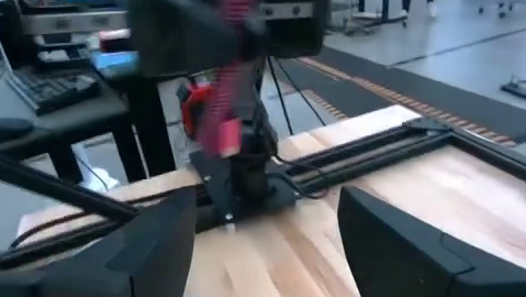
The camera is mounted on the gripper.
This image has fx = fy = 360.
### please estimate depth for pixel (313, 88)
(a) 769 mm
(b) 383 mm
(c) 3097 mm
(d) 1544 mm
(c)

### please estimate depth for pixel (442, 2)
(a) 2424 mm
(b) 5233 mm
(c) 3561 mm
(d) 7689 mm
(b)

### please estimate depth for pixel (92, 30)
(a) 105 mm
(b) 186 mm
(b)

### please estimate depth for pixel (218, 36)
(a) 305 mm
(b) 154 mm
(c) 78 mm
(b)

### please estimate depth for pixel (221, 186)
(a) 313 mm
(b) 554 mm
(b)

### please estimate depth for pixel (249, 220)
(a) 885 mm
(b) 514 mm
(b)

